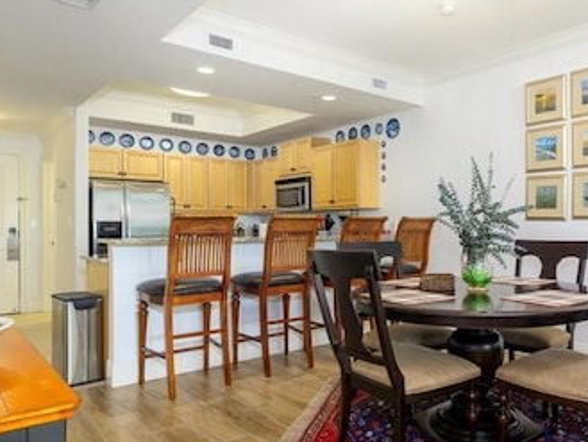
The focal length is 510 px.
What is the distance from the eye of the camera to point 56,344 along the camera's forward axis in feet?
13.1

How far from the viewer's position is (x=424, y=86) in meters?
4.72

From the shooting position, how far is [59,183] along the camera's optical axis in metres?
6.21

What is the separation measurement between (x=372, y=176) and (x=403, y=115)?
71 cm

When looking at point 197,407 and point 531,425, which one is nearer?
point 531,425

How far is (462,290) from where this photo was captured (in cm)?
241

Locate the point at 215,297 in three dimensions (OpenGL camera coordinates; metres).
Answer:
(-0.49, -0.51, -3.53)

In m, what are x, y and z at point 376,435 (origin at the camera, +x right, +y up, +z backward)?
(0.42, -1.06, -2.48)

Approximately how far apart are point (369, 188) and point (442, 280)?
2.71 metres

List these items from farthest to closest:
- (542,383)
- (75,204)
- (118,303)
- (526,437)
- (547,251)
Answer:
(75,204) > (118,303) > (547,251) > (526,437) > (542,383)

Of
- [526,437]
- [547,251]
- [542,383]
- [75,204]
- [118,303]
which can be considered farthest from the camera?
[75,204]

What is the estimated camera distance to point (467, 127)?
169 inches

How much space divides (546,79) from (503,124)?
0.50 metres

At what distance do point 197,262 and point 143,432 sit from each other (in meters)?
1.04

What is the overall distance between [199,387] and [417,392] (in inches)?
75.2

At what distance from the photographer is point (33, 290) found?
7.62 metres

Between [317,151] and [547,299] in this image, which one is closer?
[547,299]

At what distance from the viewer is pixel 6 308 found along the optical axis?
24.7ft

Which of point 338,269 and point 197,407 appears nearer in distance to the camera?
point 338,269

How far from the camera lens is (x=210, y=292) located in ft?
11.5

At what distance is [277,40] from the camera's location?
3.84 metres

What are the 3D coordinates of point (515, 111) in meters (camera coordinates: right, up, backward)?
(1.81, 0.89, -3.86)

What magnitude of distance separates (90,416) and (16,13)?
2.25m
